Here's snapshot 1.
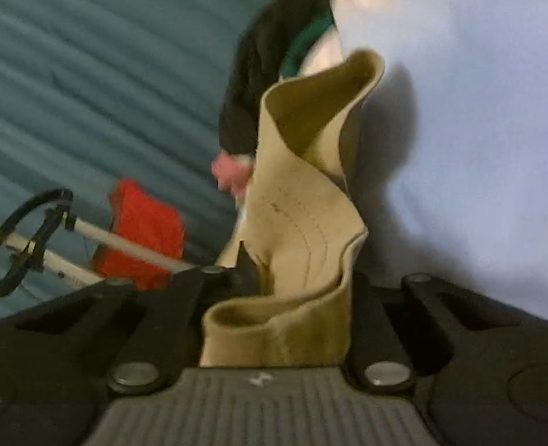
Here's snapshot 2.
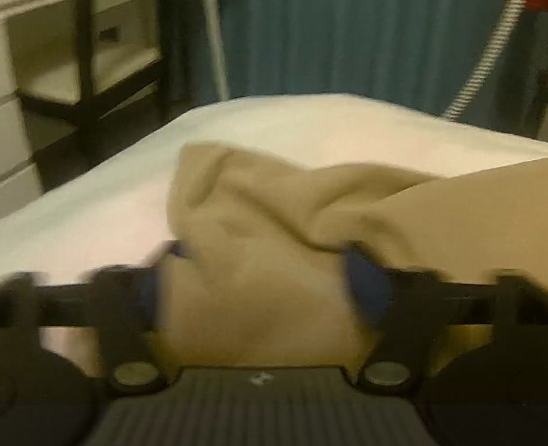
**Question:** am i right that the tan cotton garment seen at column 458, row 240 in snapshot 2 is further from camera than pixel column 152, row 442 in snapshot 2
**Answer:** Yes

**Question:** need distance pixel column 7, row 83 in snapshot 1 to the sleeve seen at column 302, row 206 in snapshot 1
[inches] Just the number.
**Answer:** 56.2

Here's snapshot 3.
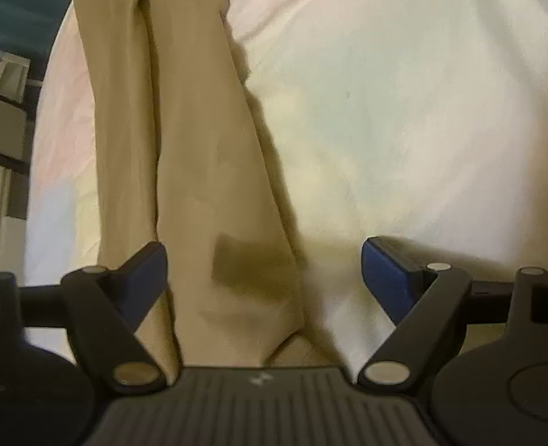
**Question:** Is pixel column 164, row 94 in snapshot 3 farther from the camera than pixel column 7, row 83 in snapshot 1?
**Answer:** No

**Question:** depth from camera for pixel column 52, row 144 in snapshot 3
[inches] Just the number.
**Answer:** 21.1

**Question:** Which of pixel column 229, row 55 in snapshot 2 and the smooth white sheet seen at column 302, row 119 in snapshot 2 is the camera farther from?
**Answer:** pixel column 229, row 55 in snapshot 2

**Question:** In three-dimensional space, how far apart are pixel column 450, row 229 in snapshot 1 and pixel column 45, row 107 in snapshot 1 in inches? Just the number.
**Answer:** 54.3

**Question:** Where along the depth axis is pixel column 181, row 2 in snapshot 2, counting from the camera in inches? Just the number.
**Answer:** 48.9

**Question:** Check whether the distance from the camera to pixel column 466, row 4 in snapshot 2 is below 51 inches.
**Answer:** Yes

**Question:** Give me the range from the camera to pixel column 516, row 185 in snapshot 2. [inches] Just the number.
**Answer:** 5.2

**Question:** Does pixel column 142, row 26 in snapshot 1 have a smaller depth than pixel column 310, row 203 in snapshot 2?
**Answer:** No

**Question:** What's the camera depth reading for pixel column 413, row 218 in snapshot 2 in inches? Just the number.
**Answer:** 4.9

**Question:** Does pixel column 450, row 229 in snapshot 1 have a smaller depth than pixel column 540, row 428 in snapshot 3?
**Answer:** No

